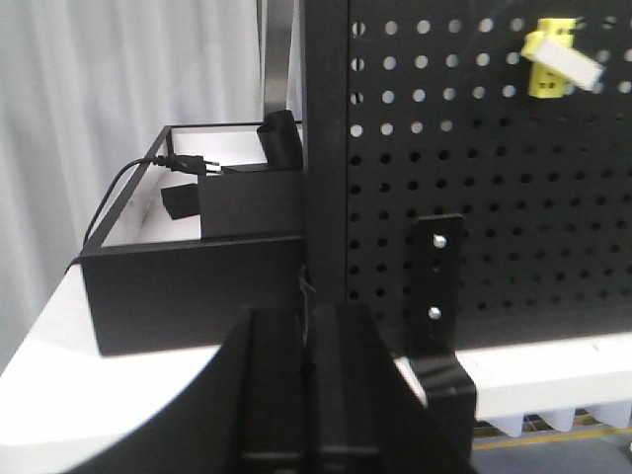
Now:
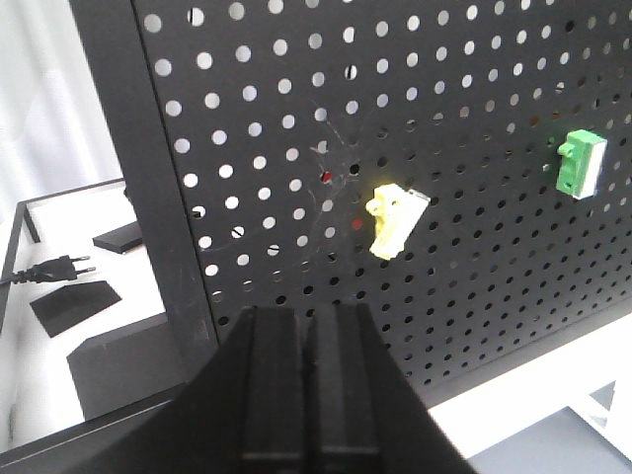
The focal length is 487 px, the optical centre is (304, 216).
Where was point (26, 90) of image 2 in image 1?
[186, 55]
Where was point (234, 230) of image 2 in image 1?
[388, 24]
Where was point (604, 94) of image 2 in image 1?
out of view
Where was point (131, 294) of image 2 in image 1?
hidden
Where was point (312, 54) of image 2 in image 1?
out of view
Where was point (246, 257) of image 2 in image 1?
[393, 60]
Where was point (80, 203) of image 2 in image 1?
[215, 137]
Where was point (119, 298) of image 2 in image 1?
hidden
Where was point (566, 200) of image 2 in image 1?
out of view
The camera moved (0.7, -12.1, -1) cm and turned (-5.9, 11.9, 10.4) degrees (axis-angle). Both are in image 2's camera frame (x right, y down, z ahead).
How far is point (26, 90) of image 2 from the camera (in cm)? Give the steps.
Same point in image 1: (186, 55)
Lens distortion: small
Without the rotation = (186, 55) rotated by (5.9, -11.9, -10.4) degrees = (28, 18)
Parallax in y = 18 - 90 = -72 px
Pixels from centre = 18 - 216 = -198 px
Depth = (focal length · move down - pixels from centre · move ahead) / parallax = (487 · (-12.1) - (-198) · (-1)) / (-72) = (-5892.7 - 198) / (-72) = -6090.7 / (-72) = 84.6 cm
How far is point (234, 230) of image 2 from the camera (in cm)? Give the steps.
Same point in image 1: (388, 24)
Lens distortion: small
Without the rotation = (388, 24) rotated by (5.9, -11.9, -10.4) degrees = (246, -38)
Parallax in y = -38 - 230 = -268 px
Pixels from centre = -38 - 216 = -254 px
Depth = (focal length · move down - pixels from centre · move ahead) / parallax = (487 · (-12.1) - (-254) · (-1)) / (-268) = (-5892.7 - 254) / (-268) = -6146.7 / (-268) = 22.9 cm
